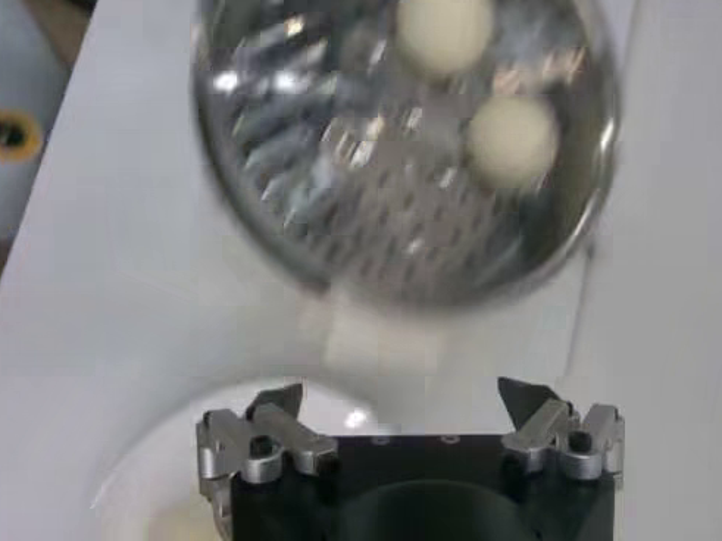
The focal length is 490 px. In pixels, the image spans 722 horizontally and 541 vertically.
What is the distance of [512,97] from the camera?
36.6 centimetres

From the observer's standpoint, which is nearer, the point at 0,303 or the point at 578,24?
the point at 578,24

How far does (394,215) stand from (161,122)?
0.247m

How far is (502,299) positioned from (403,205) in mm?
107

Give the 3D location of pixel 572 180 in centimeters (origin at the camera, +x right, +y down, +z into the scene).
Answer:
(16.1, -6.9, 36.2)

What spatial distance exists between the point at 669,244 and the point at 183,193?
0.520 meters

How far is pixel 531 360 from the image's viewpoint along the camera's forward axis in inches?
22.46

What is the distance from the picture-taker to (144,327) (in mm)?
440

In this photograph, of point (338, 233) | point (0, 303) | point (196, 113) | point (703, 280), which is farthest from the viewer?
point (703, 280)

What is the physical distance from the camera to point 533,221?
1.245 feet

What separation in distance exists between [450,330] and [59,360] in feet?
1.238

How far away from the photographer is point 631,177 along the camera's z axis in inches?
23.79

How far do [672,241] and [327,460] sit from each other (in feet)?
1.745

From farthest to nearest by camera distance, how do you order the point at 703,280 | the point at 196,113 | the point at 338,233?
the point at 703,280 > the point at 338,233 > the point at 196,113

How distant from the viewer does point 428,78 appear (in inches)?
14.70

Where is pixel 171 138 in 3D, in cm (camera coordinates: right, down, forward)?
(-17.5, -12.2, 45.7)

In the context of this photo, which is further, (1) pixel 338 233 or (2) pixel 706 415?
(2) pixel 706 415

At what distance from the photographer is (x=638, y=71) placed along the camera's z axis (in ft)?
2.096

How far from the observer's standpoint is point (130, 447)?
431mm

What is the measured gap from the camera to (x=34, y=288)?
41.6 cm

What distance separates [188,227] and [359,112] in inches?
7.92

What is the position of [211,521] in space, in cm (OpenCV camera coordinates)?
(-13.5, 22.5, 43.4)

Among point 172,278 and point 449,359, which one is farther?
point 449,359
